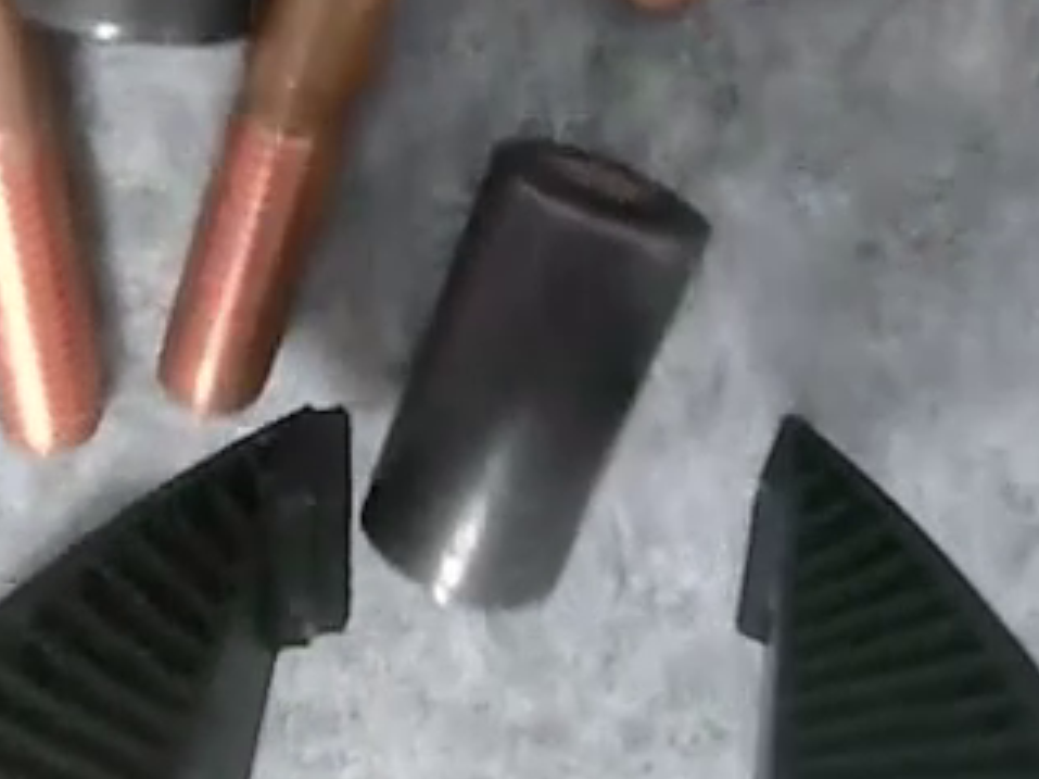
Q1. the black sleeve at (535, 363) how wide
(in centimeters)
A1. 1.7

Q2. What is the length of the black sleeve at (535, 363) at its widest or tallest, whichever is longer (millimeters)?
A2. 37

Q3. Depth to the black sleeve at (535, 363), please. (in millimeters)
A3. 110

